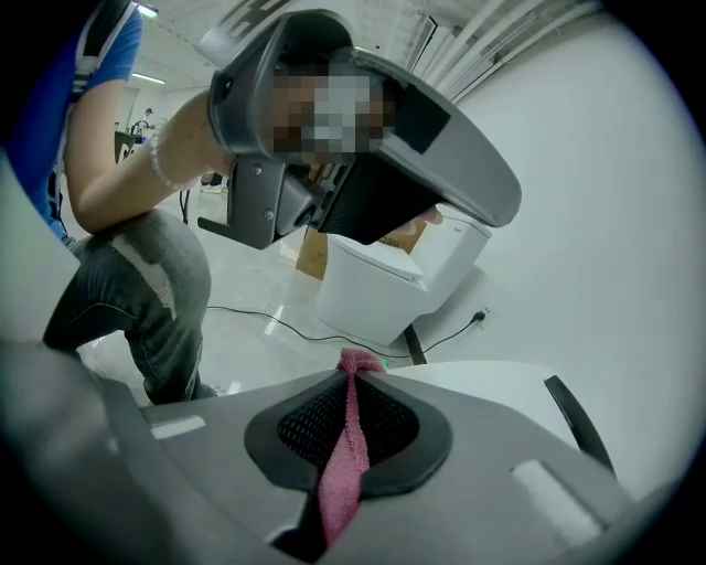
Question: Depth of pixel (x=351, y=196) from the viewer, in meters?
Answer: Pixel (x=351, y=196) sits about 0.116 m away.

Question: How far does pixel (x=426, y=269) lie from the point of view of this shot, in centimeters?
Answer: I'd estimate 70.0 cm.

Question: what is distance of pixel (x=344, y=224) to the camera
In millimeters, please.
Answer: Its depth is about 127 mm.

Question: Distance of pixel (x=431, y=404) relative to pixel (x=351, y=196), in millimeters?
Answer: Best guess: 130 mm.

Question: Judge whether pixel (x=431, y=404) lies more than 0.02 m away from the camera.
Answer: Yes

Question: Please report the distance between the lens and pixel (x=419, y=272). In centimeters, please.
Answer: That's 66.2 cm.

